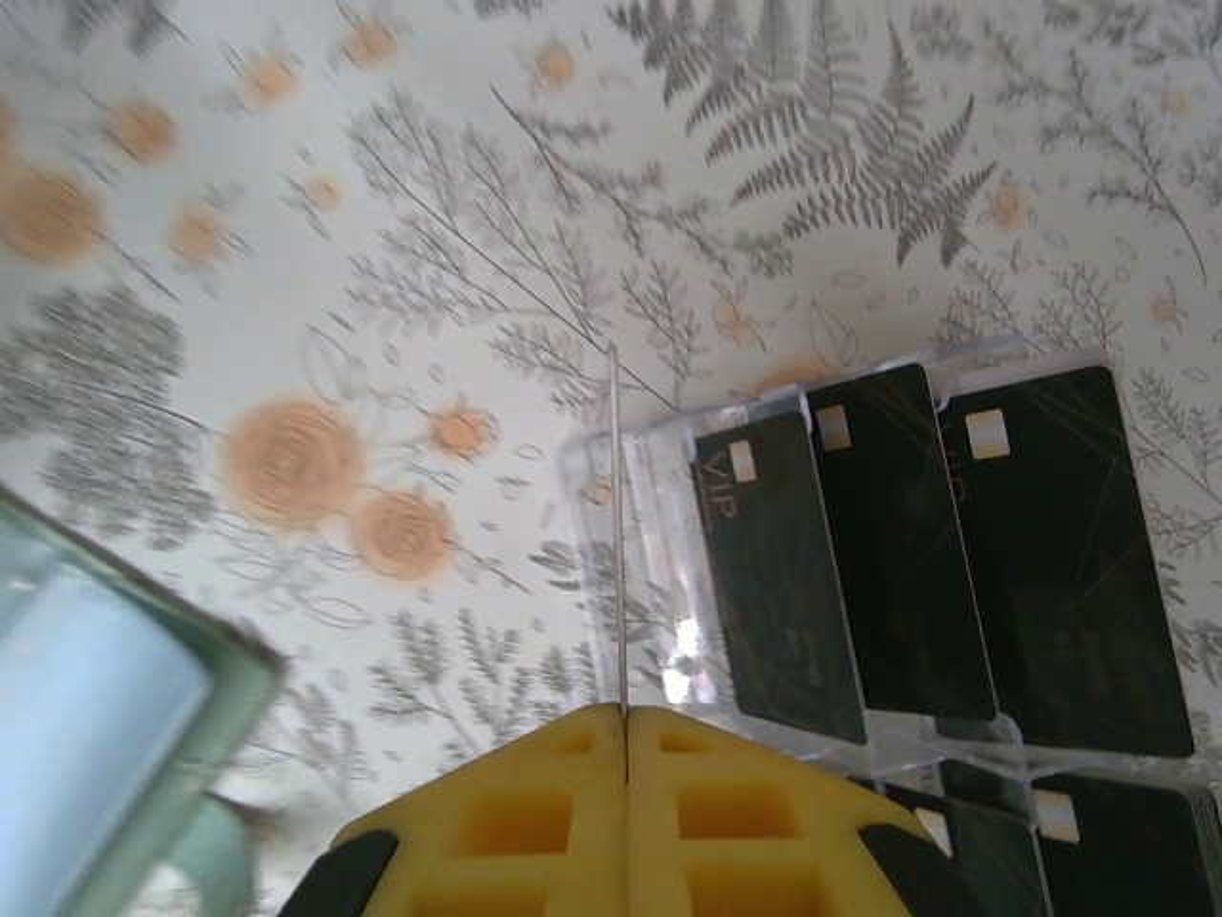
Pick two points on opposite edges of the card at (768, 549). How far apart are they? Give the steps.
True size ~ 8.5 cm
Edge pixels: (745, 427), (804, 729)
Size in pixels = sqrt((804 - 745)**2 + (729 - 427)**2) = 308 px
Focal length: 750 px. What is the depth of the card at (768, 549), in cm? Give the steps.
Distance = focal length * true size / size in pixels = 750 * 8.5 / 308 = 20.7 cm
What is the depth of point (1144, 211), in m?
0.300
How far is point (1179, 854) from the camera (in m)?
0.160
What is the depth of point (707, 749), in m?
0.078
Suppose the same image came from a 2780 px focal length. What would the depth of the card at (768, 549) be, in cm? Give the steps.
Distance = focal length * true size / size in pixels = 2780 * 8.5 / 308 = 76.7 cm
